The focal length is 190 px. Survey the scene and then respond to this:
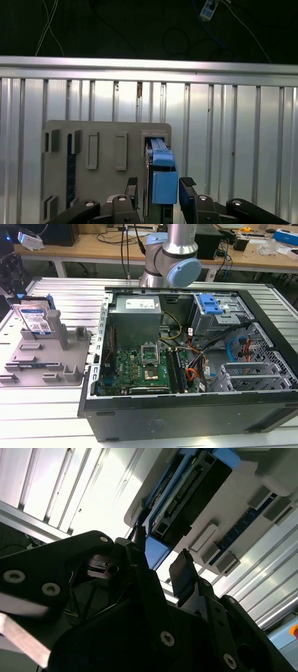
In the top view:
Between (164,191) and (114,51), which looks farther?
(114,51)

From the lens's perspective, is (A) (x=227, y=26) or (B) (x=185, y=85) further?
(A) (x=227, y=26)

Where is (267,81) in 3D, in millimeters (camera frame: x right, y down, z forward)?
(201, -54, 308)

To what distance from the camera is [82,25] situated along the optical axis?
114.6 centimetres

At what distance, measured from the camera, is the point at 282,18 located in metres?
1.133

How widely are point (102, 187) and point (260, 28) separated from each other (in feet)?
4.276

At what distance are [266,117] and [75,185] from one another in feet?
1.111

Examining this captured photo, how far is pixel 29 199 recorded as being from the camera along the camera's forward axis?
1.025 ft

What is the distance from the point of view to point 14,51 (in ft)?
3.770

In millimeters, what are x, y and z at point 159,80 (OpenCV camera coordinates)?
(20, -56, 311)

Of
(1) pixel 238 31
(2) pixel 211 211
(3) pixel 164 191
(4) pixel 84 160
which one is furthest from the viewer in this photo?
(1) pixel 238 31

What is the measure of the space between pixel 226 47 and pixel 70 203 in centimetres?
117.7

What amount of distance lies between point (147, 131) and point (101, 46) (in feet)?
3.287

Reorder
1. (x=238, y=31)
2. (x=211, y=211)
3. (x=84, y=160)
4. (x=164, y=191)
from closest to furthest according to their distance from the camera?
(x=211, y=211), (x=164, y=191), (x=84, y=160), (x=238, y=31)

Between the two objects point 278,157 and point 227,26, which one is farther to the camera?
point 227,26

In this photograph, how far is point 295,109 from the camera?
30.9 centimetres

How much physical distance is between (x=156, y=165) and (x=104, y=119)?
7.08 inches

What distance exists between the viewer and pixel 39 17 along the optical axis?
3.771 ft

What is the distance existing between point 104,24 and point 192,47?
56.4 cm

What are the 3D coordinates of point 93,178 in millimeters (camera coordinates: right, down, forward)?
(-90, 106, 303)

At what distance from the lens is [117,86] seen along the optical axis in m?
0.319

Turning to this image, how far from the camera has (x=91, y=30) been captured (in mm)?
1145

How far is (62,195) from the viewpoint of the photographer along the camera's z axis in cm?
30.3
